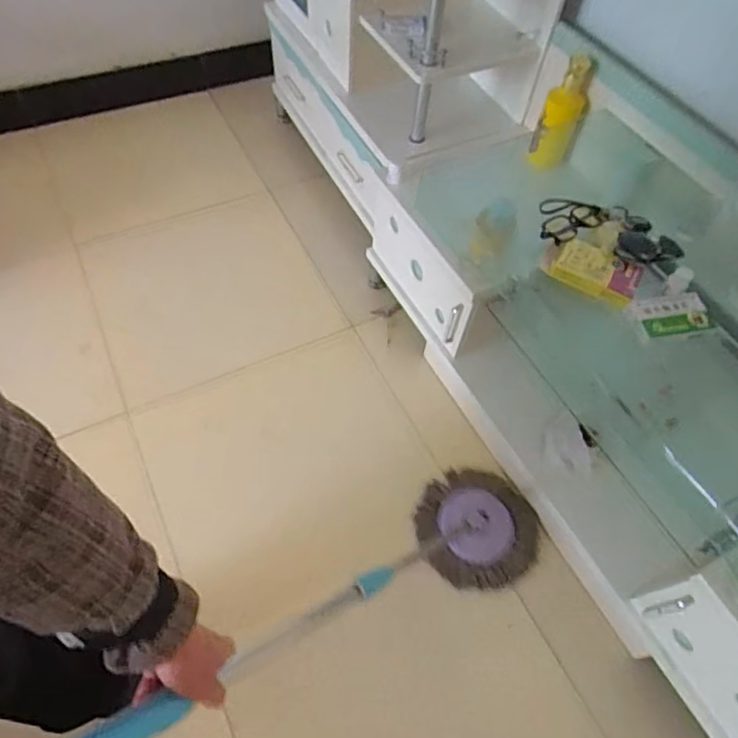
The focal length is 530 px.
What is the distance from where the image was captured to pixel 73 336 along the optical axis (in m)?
1.232

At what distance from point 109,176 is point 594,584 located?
1.701 metres

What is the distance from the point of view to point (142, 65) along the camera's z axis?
1627 mm

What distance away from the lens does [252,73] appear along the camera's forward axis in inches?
63.63

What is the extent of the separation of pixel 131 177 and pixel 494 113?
1.089 meters

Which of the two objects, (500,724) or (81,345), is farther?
(81,345)

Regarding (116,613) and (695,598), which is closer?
(116,613)

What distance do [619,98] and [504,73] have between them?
0.246 meters

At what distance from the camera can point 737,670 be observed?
0.837 m

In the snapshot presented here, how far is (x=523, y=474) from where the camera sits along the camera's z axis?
3.882 feet

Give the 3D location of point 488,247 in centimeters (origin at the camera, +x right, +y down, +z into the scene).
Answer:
(22.3, -22.7, 99.3)

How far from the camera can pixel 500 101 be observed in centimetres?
123.4

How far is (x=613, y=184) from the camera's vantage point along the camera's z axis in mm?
1148

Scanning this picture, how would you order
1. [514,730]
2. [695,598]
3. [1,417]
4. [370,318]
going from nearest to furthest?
[1,417] → [695,598] → [514,730] → [370,318]

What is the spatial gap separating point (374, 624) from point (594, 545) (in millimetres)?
472

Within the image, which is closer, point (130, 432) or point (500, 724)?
point (500, 724)

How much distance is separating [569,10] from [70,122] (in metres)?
1.389

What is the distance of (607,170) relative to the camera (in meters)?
1.145

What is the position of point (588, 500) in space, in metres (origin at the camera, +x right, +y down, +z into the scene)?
(0.442, 0.265, 1.073)

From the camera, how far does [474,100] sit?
120.2 centimetres

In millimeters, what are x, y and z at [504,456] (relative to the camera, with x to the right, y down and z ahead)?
(309, 200, 1216)

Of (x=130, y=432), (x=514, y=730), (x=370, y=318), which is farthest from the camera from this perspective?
(x=370, y=318)

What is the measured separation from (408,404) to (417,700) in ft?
2.153
